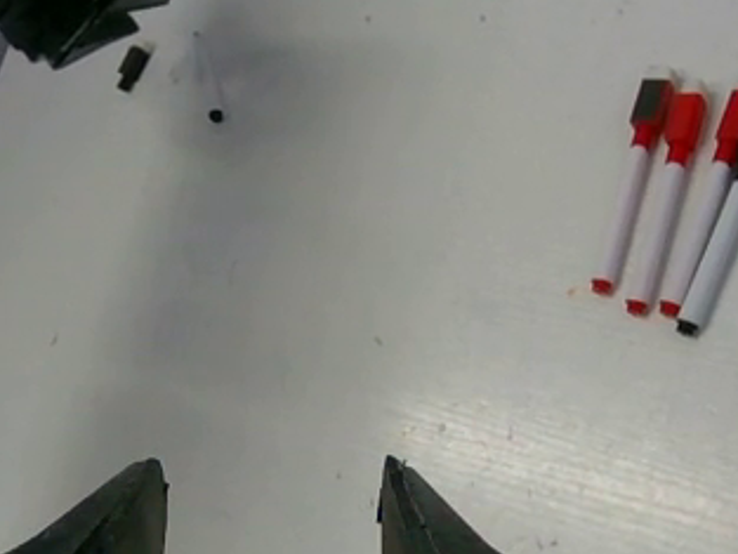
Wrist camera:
Out of the point at (43, 116) and the point at (552, 267), closest to the camera is the point at (552, 267).
The 3D distance between the point at (57, 121) and the point at (43, 116) comes to 0.022 m.
The point at (57, 121) sits 0.754 m from the camera.
